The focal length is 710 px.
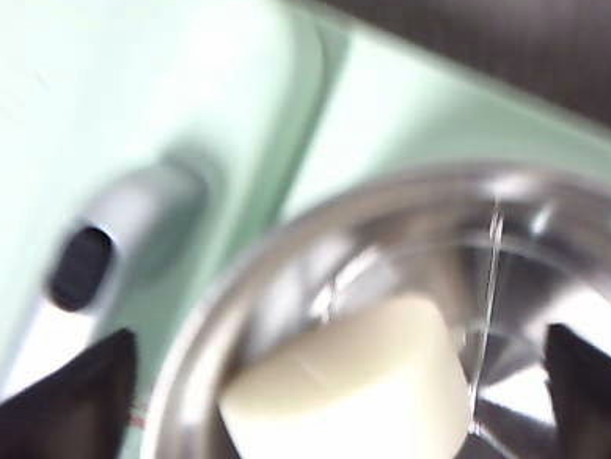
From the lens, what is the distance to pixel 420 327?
6.78 inches

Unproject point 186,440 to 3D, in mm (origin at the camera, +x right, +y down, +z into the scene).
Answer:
(-27, 48, 167)

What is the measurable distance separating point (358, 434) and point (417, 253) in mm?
56

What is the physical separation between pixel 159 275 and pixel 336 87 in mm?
75

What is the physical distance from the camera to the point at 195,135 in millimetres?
201

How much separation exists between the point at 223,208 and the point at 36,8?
83 mm

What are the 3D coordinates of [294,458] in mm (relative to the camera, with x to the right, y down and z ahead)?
(-2, 53, 169)

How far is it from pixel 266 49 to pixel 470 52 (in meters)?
0.11

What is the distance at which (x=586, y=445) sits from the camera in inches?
4.09

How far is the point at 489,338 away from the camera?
199mm

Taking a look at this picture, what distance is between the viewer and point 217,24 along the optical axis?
196mm

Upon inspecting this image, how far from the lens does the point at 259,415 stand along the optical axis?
6.63 inches

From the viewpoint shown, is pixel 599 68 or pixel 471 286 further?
pixel 599 68

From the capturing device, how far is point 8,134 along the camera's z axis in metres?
0.22

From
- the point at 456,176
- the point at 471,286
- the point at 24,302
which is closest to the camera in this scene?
the point at 456,176

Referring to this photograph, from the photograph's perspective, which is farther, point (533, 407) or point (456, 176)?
point (533, 407)

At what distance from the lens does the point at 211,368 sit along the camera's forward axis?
0.16 metres
